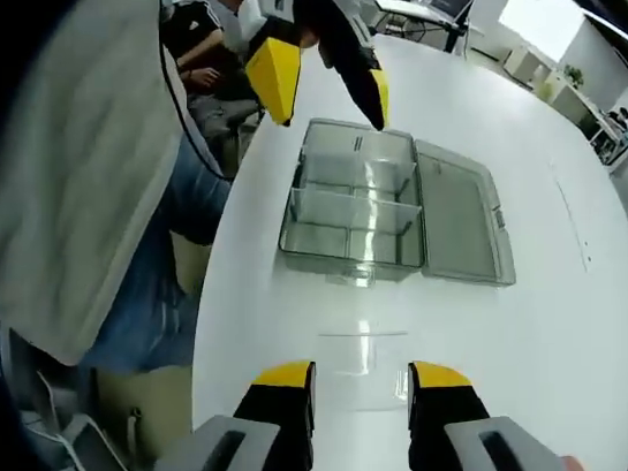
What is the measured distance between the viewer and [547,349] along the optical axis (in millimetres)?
171

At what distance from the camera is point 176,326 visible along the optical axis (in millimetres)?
301

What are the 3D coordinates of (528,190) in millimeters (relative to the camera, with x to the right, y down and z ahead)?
(350, -86, 284)

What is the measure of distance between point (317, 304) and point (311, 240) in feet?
0.206

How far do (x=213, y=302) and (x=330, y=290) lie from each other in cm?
11.1

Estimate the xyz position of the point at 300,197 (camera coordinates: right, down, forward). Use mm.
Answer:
(-12, -33, 208)

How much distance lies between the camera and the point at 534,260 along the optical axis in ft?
0.744

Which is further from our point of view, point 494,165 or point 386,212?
point 494,165

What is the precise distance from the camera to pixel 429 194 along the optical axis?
0.241 m

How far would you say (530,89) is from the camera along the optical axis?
2.209 m

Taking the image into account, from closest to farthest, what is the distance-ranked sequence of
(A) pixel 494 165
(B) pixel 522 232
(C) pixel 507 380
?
(C) pixel 507 380, (B) pixel 522 232, (A) pixel 494 165

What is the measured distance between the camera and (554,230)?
25.1 centimetres

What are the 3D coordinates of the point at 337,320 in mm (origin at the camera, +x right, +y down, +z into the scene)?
(19, 74, 202)

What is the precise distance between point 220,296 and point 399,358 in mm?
173

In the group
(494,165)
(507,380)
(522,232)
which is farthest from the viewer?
(494,165)

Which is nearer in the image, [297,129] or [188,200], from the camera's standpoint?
[297,129]

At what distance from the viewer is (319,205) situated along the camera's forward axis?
0.215 m

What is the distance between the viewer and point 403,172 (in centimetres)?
23.4

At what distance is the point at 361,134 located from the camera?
25.8 centimetres

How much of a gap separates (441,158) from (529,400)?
0.323 metres

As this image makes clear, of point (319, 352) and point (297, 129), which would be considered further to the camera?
point (297, 129)

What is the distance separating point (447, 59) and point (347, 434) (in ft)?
2.918

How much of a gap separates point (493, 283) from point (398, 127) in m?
0.254
